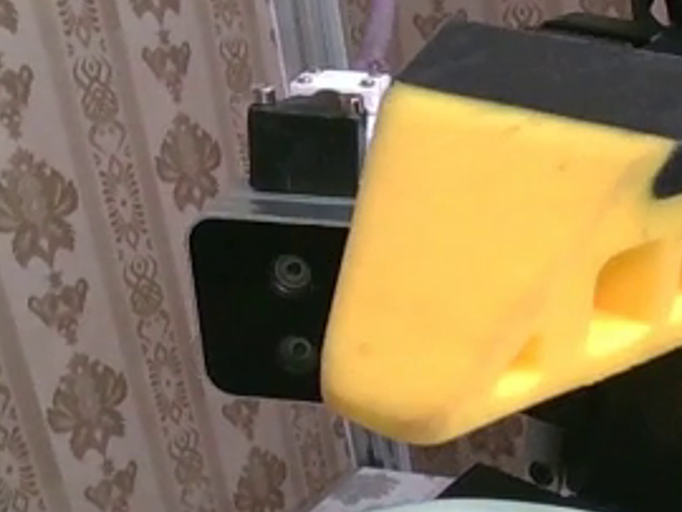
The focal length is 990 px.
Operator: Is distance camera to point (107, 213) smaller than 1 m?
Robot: Yes
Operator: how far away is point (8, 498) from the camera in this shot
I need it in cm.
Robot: 63.1 cm
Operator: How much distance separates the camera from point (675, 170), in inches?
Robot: 3.8 in
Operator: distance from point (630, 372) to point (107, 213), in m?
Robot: 0.573 m
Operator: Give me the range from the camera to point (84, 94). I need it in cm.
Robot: 68.8 cm
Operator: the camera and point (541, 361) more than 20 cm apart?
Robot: No
